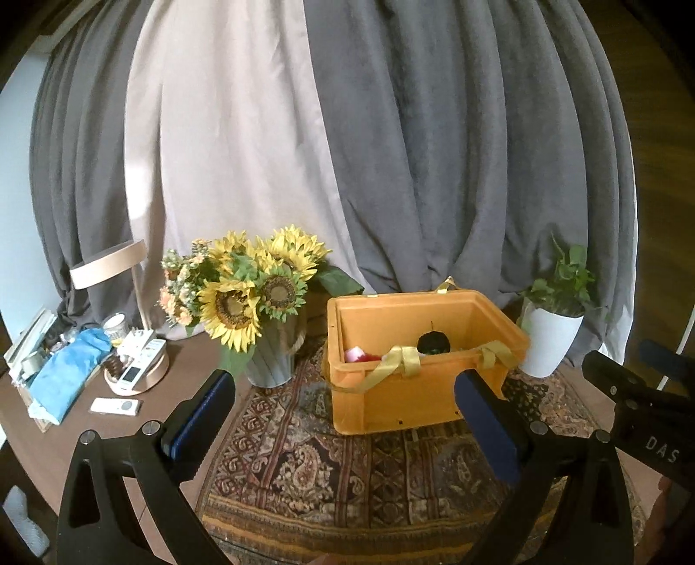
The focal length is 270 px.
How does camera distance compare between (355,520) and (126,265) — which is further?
(126,265)

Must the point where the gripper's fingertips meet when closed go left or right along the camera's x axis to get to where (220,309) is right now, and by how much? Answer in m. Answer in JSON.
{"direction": "left", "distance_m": 0.161}

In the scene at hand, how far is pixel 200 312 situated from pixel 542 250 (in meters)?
0.66

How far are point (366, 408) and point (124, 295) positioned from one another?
2.348ft

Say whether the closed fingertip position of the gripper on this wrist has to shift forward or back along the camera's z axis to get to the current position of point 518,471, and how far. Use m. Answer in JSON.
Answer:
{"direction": "back", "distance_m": 0.079}

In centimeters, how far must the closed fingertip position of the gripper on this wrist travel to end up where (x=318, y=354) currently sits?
43.5

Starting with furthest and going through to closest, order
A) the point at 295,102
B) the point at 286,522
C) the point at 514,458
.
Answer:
the point at 295,102 > the point at 286,522 > the point at 514,458

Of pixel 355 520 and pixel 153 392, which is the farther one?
pixel 153 392

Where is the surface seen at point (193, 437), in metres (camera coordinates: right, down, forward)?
(-0.049, 0.046, 0.068)

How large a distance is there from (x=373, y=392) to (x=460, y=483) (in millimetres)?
185

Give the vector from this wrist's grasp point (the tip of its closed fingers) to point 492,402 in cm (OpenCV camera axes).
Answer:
(5.2, 0.2, -5.3)

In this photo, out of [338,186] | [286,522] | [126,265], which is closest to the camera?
[286,522]

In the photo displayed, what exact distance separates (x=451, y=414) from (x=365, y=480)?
17.1 centimetres

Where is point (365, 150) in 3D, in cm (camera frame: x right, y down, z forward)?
(3.6, -25.7, 42.1)

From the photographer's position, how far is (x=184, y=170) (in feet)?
1.35

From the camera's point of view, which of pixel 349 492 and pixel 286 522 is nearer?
pixel 286 522

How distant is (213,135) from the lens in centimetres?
39.5

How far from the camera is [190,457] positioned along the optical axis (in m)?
0.06

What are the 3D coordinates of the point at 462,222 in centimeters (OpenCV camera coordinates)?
(23.4, -14.7, 48.2)

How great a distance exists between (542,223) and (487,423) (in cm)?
53.3

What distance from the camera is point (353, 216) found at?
55.0 cm

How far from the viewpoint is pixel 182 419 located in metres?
0.07

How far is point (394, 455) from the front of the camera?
1.082 ft

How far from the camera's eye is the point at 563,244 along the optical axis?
402 mm

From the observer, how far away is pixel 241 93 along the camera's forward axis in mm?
374

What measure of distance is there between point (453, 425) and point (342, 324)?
26.1 cm

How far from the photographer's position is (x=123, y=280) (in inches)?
22.06
